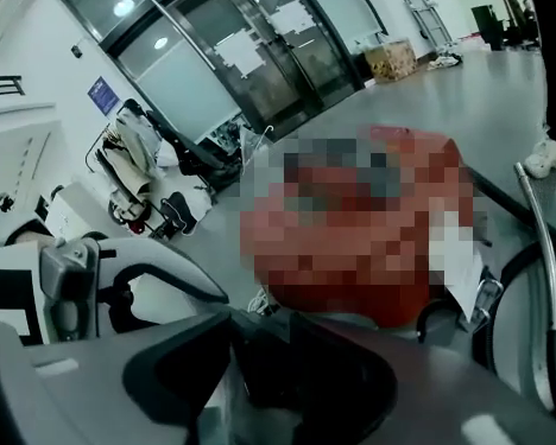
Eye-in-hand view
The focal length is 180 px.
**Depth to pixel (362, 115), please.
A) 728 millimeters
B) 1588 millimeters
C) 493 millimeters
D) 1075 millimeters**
B

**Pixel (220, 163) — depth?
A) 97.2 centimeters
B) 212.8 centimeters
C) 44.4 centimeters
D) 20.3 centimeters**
B

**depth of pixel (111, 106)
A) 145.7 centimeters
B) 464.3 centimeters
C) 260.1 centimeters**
A

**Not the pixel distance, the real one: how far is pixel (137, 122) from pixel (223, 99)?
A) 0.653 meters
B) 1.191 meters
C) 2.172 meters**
B

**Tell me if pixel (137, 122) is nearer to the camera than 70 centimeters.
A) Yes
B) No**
B

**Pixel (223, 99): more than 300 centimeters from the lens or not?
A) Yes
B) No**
B

